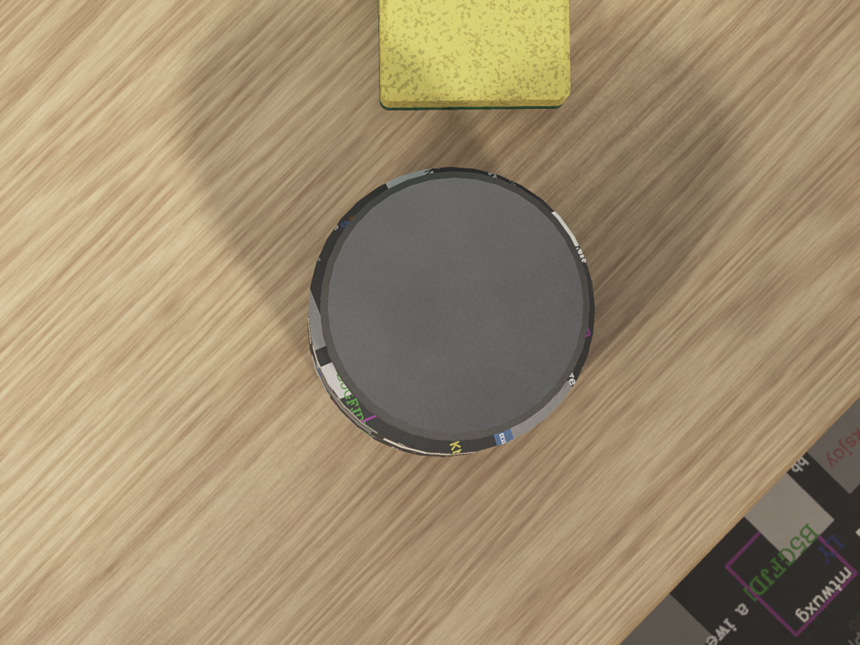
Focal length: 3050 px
What depth would a depth sensor at the camera report for point (502, 241)?
Answer: 0.835 meters
How far is the jar seen at (449, 312) from me, looking through this camera?
Answer: 0.833 meters
Tell me how far into the scene point (240, 395) sits, measured from the camera.
Answer: 0.924 meters
If I drew a straight line from the jar seen at (449, 312) to point (695, 203), how long would it be?
Answer: 0.131 meters
Please determine how far apart point (502, 241) and point (433, 254) are.
Answer: 0.019 meters
Judging from the image, how far is point (240, 395) from point (208, 223)?
Answer: 0.053 meters
Quick check: how far is point (508, 636) from point (36, 322)?
Answer: 0.172 meters
